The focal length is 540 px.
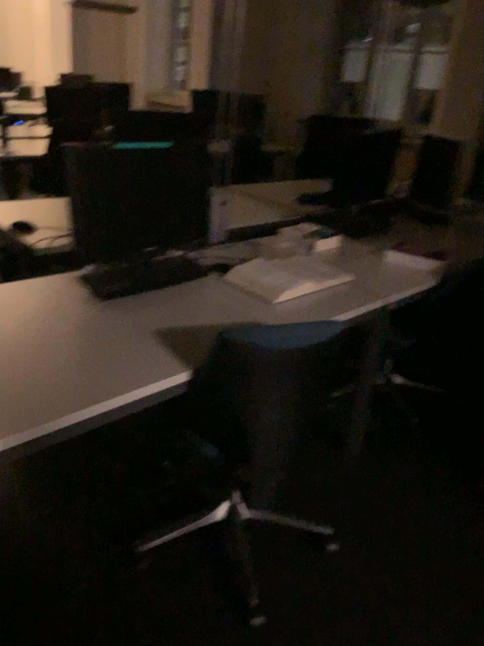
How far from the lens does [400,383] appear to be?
2.73 m

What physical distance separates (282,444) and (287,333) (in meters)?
0.35

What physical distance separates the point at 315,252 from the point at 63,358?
1.16m

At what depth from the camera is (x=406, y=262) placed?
7.14 feet

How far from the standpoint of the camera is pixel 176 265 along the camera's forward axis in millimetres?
1877

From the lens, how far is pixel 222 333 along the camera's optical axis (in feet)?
4.47

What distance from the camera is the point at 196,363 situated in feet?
4.51

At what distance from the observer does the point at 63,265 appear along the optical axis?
7.24ft

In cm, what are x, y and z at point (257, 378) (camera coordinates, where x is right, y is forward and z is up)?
(4, 134, -16)

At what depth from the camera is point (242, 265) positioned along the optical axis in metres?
1.99

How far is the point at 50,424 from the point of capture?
1.11 meters

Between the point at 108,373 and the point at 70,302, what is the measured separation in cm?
42

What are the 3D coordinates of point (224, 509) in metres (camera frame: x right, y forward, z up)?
(-0.06, 1.80, -0.65)

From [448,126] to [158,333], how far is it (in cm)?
219

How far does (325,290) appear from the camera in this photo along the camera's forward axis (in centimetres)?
182

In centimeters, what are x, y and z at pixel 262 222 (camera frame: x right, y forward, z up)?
(9, 232, 40)
